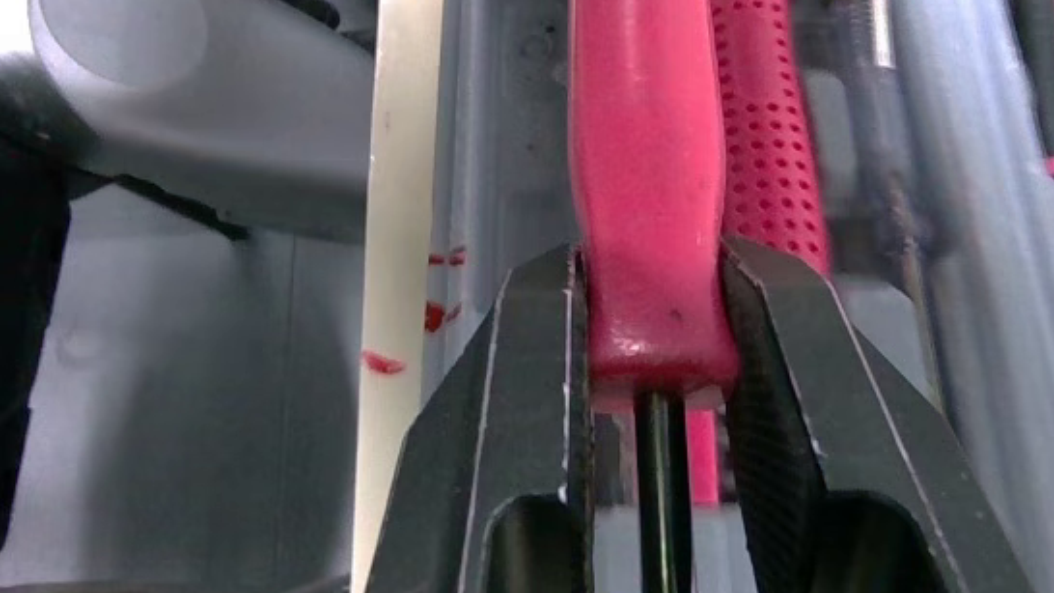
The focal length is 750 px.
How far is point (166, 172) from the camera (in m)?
0.291
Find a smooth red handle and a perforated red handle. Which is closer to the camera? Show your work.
Smooth red handle: pixel (641, 84), depth ≈ 9.2 cm
Perforated red handle: pixel (775, 209), depth ≈ 15.6 cm
Compare the depths: 9.2 < 15.6
Closer to the camera: smooth red handle
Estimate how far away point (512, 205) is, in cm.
16.5
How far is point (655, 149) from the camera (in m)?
0.089
